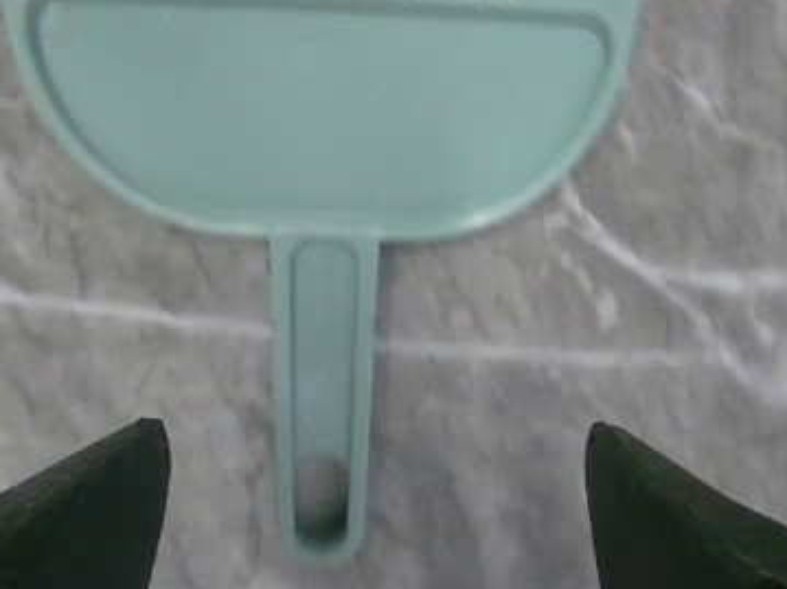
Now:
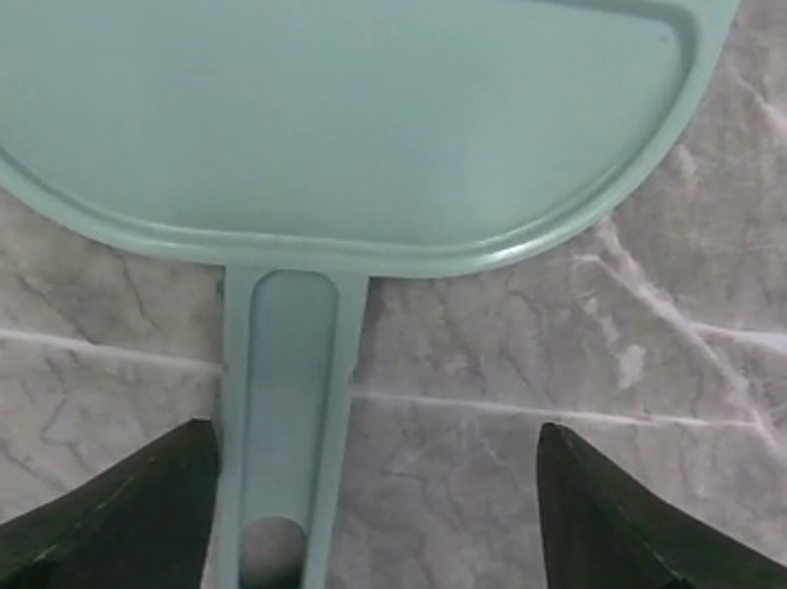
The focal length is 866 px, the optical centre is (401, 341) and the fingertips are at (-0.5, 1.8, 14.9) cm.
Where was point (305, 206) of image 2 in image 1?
[328, 189]
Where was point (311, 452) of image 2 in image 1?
[349, 396]
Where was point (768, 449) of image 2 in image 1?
[739, 381]
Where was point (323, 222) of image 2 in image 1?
[342, 200]
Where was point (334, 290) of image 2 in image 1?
[354, 255]
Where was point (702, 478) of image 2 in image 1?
[685, 410]
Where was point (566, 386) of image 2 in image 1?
[555, 331]
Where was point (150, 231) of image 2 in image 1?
[212, 216]
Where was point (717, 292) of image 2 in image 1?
[670, 242]
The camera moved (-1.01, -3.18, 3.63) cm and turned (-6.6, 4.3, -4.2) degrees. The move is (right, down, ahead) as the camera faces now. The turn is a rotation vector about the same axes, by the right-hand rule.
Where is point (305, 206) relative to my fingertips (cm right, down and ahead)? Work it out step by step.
Match in image 1: (328, 189)
Lens distortion: small
Without the rotation = (328, 189) rotated by (6.6, -4.3, 4.2) degrees = (275, 74)
Disparity in y = 74 - 206 = -132 px
Pixels from centre = 74 - 341 = -267 px
Depth = (focal length * move down - pixels from centre * move ahead) / disparity = (866 * (-3.18) - (-267) * 3.63) / (-132) = (-2753.88 - (-969.21)) / (-132) = -1784.67 / (-132) = 13.5 cm
Right of the camera = (x - centre x) * depth / focal length = (305 - 401) * 13.5 / 866 = -1.5 cm
Down from the camera = (y - centre y) * depth / focal length = (206 - 341) * 13.5 / 866 = -2.1 cm
Offset = (right, down, depth) - fingertips = (-1.5, -2.1, 13.5) - (-0.5, 1.8, 14.9) = (-1.0, -3.9, -1.4) cm
Between the fingers? no
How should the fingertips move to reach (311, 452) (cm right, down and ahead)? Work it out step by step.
Match in image 1: (349, 396)
Lens distortion: small
Without the rotation = (349, 396) rotated by (6.6, -4.3, 4.2) degrees = (283, 290)
Disparity in y = 290 - 452 = -162 px
Pixels from centre = 290 - 341 = -51 px
Depth = (focal length * move down - pixels from centre * move ahead) / disparity = (866 * (-3.18) - (-51) * 3.63) / (-162) = (-2753.88 - (-185.13)) / (-162) = -2568.75 / (-162) = 15.9 cm
Right of the camera = (x - centre x) * depth / focal length = (311 - 401) * 15.9 / 866 = -1.7 cm
Down from the camera = (y - centre y) * depth / focal length = (452 - 341) * 15.9 / 866 = 2.0 cm
Offset = (right, down, depth) - fingertips = (-1.7, 2.0, 15.9) - (-0.5, 1.8, 14.9) = (-1.2, 0.2, 1.0) cm
Between the fingers? yes
